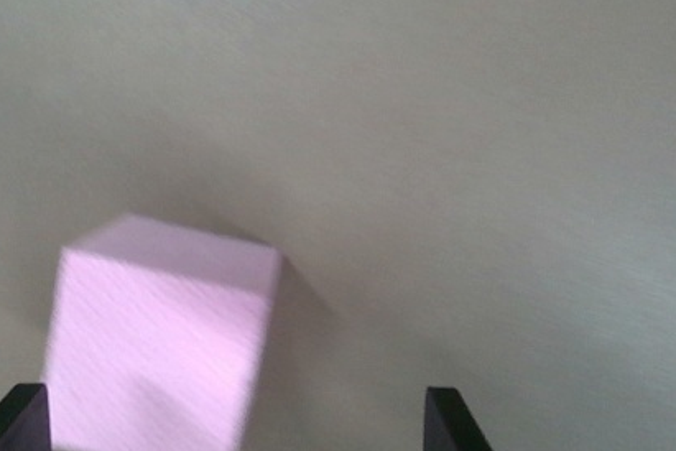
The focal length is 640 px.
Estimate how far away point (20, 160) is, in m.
0.246
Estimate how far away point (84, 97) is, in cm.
24.2
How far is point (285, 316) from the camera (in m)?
0.245
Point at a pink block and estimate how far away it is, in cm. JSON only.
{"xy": [163, 305], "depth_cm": 18.4}
